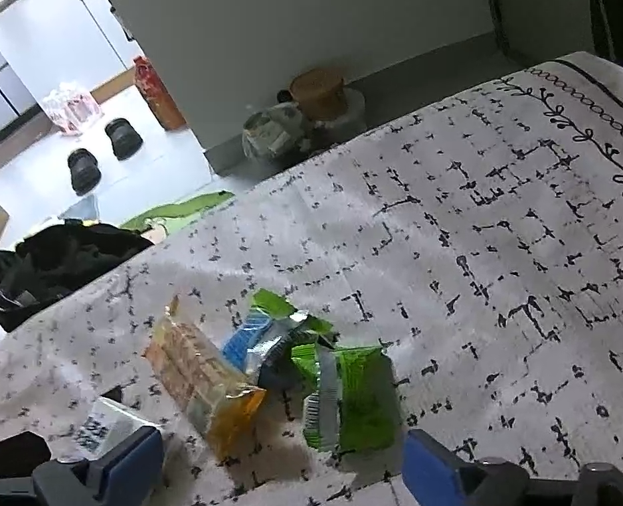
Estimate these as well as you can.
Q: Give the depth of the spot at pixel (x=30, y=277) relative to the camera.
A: 0.961 m.
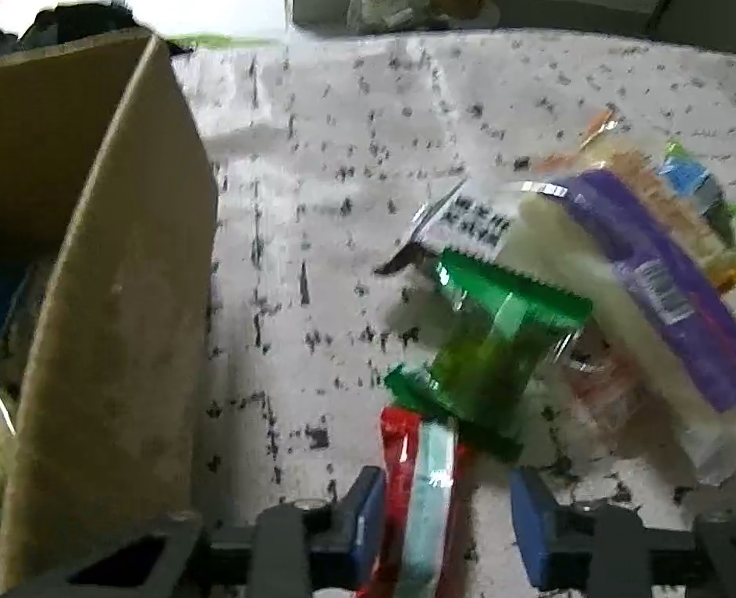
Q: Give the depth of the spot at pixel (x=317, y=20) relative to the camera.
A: 1.221 m.
